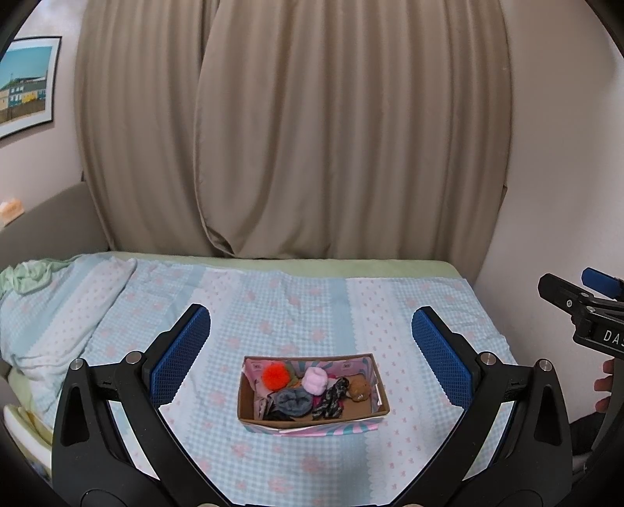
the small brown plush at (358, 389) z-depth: 482 millimeters
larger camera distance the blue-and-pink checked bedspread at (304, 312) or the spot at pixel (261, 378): the blue-and-pink checked bedspread at (304, 312)
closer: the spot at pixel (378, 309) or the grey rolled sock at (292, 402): the grey rolled sock at (292, 402)
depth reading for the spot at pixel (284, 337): 688 millimeters
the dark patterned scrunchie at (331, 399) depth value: 440 millimeters
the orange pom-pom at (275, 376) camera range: 482 millimeters
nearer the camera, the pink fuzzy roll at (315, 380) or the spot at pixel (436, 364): the spot at pixel (436, 364)
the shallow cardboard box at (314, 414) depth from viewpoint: 414 millimeters
